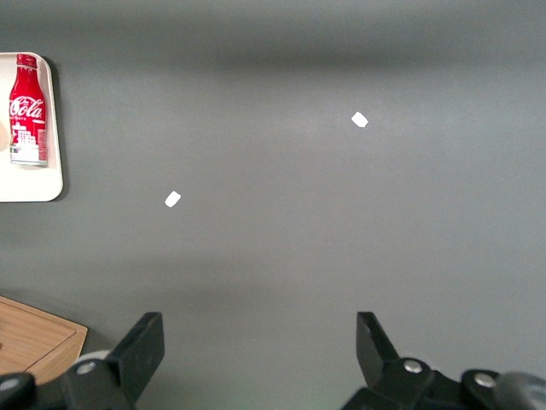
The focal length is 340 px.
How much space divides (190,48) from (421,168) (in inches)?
17.13

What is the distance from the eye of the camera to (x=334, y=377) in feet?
2.116

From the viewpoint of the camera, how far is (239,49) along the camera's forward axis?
0.556 m

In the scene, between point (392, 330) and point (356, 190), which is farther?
point (392, 330)

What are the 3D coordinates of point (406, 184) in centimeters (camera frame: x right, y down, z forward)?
(22.3, -3.2, 58.9)

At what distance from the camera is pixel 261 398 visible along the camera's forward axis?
2.128ft

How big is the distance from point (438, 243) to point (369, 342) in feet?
1.801

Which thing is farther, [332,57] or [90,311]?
[90,311]

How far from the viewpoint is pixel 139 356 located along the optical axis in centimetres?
12.0

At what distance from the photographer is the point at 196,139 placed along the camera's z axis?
57.4 centimetres

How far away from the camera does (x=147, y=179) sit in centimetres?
58.3

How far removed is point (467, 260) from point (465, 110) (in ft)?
0.867

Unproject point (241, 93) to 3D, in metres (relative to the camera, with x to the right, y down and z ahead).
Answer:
(-0.062, -0.182, 0.566)

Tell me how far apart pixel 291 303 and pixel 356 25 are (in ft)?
1.605

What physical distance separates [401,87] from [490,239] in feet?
1.031

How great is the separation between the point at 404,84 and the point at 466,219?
0.260 metres

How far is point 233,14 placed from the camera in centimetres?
54.8

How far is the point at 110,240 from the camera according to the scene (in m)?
0.597

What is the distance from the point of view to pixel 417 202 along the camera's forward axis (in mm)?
595

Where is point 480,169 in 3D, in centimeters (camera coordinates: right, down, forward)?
(35.0, -5.7, 58.9)

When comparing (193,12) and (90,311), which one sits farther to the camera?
(90,311)
